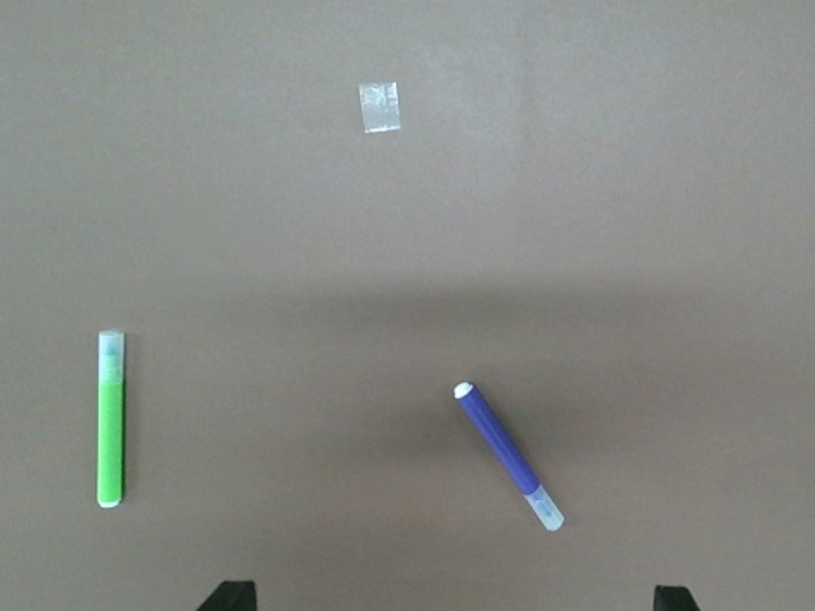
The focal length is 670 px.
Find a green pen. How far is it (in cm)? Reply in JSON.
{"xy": [111, 340], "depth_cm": 47.1}
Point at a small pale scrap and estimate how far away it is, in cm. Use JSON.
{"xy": [378, 96], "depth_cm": 44.0}
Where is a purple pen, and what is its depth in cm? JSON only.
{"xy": [466, 392], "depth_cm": 47.9}
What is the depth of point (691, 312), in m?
0.479
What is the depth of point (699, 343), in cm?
48.5
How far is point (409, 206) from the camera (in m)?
0.458
